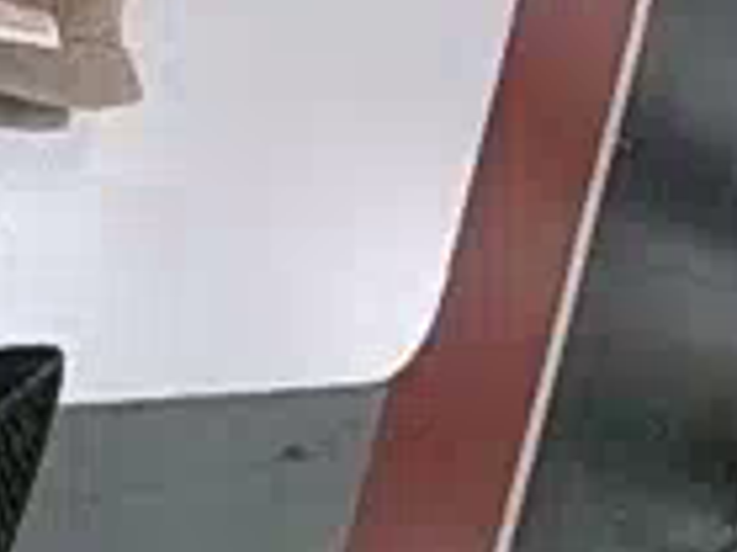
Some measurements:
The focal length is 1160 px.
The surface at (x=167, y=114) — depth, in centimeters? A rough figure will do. 35 centimeters
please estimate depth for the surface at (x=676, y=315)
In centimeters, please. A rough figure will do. 423 centimeters
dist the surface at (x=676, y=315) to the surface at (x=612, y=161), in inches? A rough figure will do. 47 inches
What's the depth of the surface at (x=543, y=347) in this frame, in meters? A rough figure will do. 3.17 meters
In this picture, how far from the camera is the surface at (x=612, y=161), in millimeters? 3224 millimeters
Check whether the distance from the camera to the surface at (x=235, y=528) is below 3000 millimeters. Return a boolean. True
